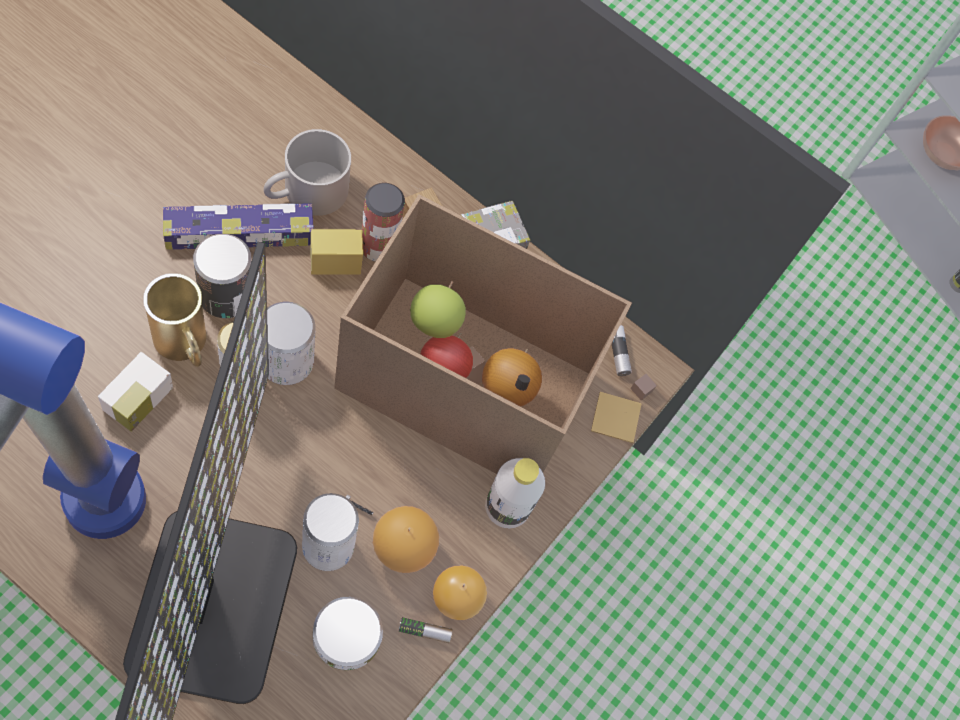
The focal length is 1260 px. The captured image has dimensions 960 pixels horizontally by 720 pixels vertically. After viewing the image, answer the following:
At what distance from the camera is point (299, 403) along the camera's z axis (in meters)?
1.682

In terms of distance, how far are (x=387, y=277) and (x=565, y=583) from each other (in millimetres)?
966

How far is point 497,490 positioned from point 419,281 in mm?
351

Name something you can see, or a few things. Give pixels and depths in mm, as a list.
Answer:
- box (238, 223): 1735 mm
- can (381, 217): 1670 mm

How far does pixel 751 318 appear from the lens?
268.8cm

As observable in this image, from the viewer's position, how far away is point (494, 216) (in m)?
1.701

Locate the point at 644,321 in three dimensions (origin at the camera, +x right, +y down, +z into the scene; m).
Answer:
(0.282, -0.066, 2.161)

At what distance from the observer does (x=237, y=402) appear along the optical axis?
4.345ft

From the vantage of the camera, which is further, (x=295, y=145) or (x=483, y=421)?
(x=295, y=145)

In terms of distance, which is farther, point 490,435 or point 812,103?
point 812,103

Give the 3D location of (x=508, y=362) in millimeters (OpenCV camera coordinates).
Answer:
(37, 3, 1634)

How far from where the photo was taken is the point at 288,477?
1.638 meters

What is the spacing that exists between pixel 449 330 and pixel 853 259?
1484mm

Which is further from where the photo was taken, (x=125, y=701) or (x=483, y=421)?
(x=483, y=421)

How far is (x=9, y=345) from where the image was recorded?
3.605 ft

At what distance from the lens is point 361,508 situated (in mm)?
1626

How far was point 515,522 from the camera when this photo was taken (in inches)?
64.16

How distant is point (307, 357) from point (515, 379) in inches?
10.70
